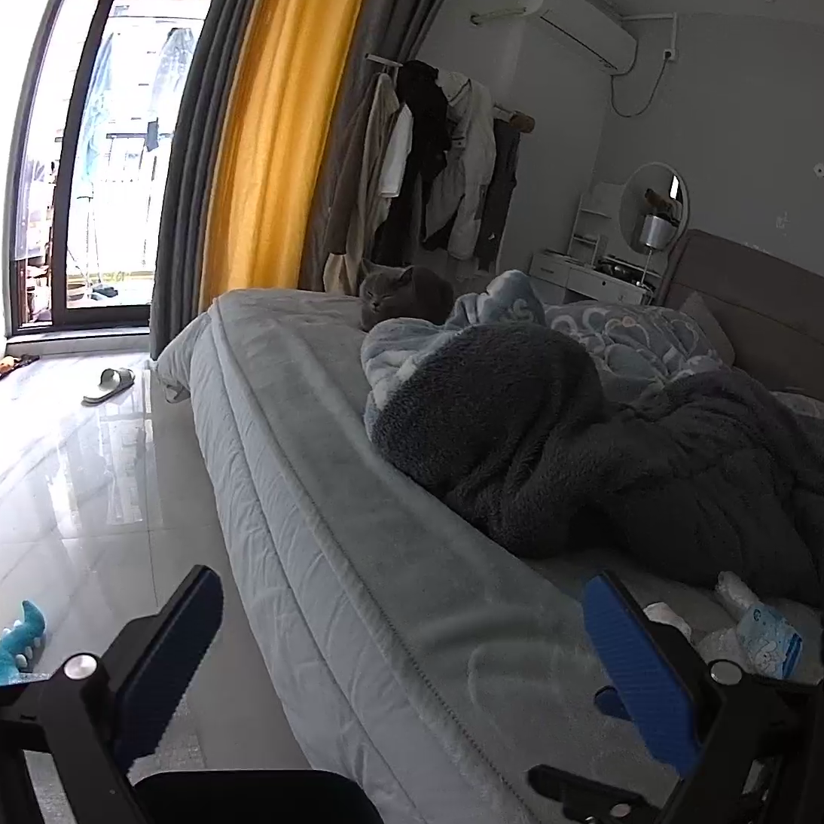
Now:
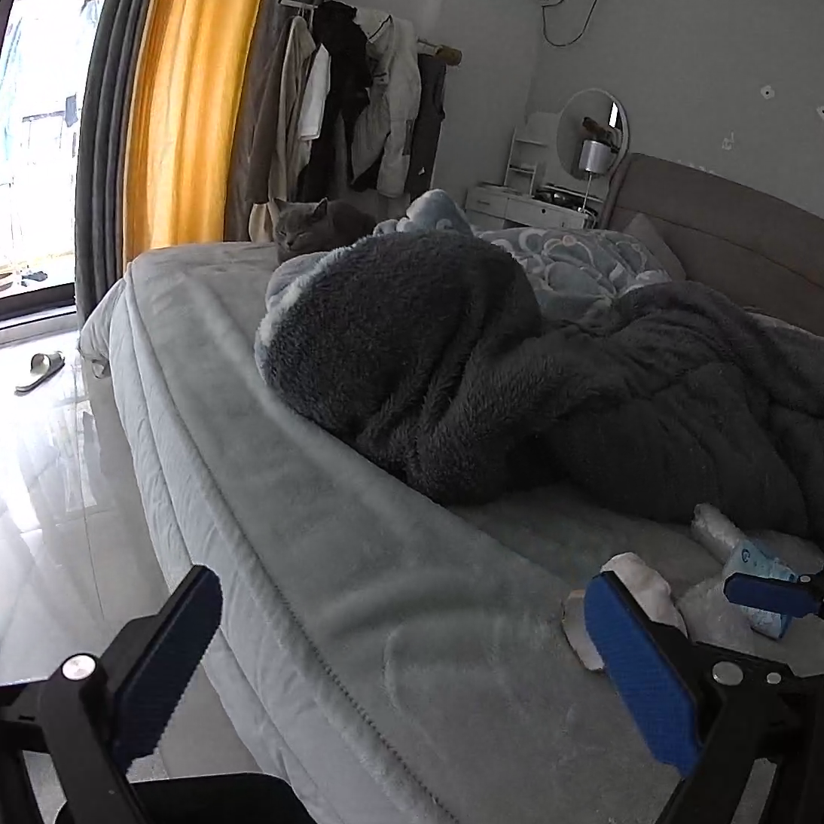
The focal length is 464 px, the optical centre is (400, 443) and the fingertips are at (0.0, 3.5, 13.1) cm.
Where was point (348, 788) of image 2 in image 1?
[427, 772]
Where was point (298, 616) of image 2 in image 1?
[399, 633]
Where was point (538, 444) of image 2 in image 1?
[596, 512]
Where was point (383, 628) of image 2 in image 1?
[467, 646]
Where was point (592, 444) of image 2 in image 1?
[639, 516]
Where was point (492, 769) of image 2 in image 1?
[547, 757]
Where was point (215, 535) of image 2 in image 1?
[322, 564]
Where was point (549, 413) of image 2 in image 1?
[608, 488]
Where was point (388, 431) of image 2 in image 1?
[476, 492]
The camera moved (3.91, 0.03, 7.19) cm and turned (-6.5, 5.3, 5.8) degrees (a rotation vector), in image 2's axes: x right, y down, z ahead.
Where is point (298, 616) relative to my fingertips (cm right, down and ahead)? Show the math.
Match in image 1: (399, 633)
Lens distortion: too large to triangulate
Depth by eye ≈ 24.2 cm
Right of the camera ≈ -5.7 cm
Down from the camera ≈ 9.6 cm
From the fingertips = (right, down, depth) − fingertips = (-5.7, 9.6, 24.2) − (0.0, 3.5, 13.1) = (-5.7, 6.1, 11.1) cm
Between the fingers? no
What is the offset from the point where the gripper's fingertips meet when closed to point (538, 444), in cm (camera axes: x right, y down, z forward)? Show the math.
Match in image 1: (596, 512)
Lens distortion: too large to triangulate
Depth by eye ≈ 32.1 cm
Right of the camera ≈ 9.9 cm
Down from the camera ≈ 0.1 cm
From the fingertips = (right, down, depth) − fingertips = (9.9, 0.1, 32.1) − (0.0, 3.5, 13.1) = (9.9, -3.4, 19.0) cm
Between the fingers? no
